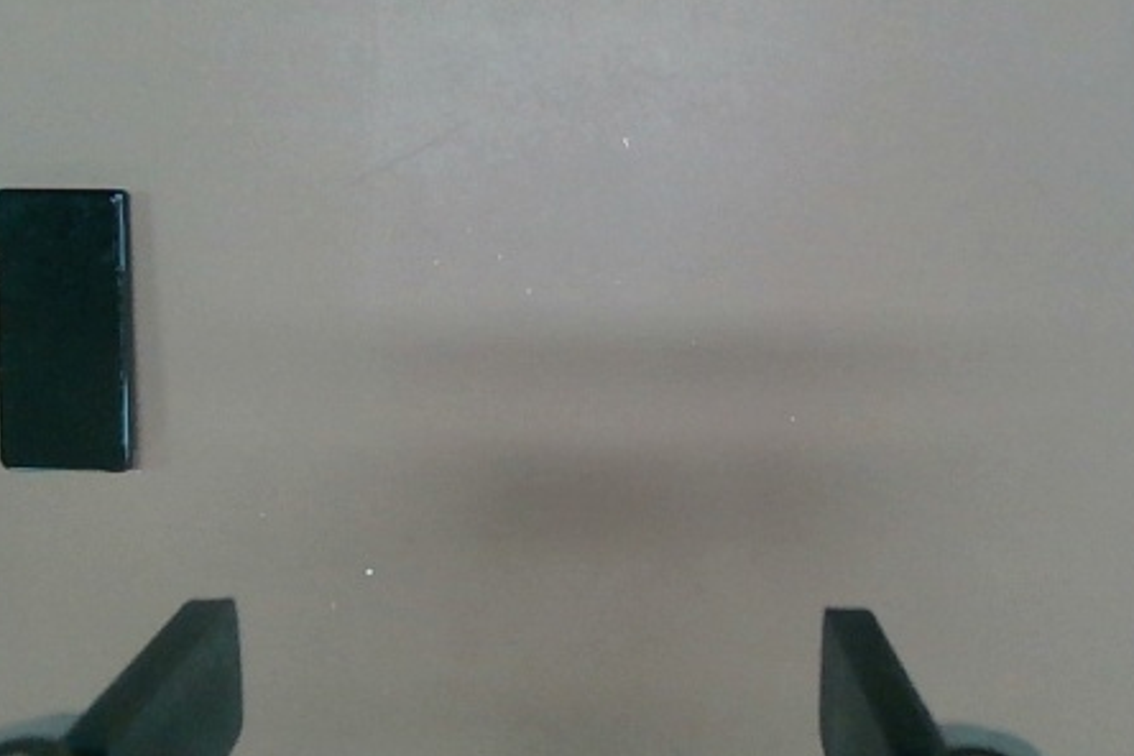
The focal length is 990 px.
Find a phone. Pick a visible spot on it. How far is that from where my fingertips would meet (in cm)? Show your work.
Where the fingertips would meet: at (541, 629), depth ≈ 16.4 cm
Phone: at (65, 305), depth ≈ 54.7 cm
Ahead = object depth - fingertip depth = 54.7 - 16.4 = 38.3 cm
Right of the fingertips ≈ -29.1 cm
Down from the fingertips ≈ -4.0 cm
Distance = sqrt(ahead^2 + right^2 + down^2) = sqrt(38.3^2 + (-29.1)^2 + (-4.0)^2) = 48.3 cm
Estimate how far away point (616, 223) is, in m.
0.548
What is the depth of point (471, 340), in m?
0.554
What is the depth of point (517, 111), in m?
0.541
